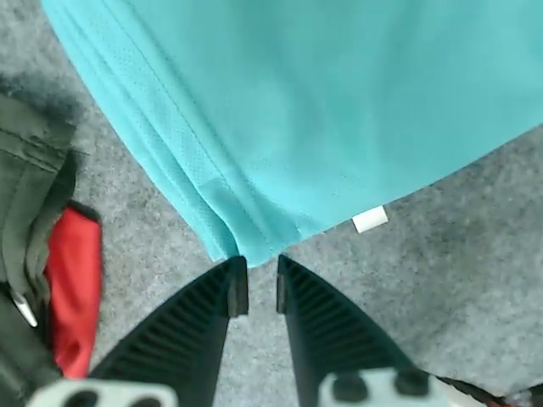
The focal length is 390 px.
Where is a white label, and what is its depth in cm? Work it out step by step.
Pixel: (370, 219)
Endpoints: (355, 225), (386, 212)
Size in pixels = √((386 - 355)² + (225 - 212)²) = 34 px
Actual size ≈ 1.4 cm
Distance from the camera = focal length · actual size / size in pixels = 390 · 1.4 / 34 = 16.1 cm
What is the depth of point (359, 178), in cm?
15.7
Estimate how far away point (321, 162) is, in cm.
15.4
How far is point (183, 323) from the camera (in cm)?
9.8
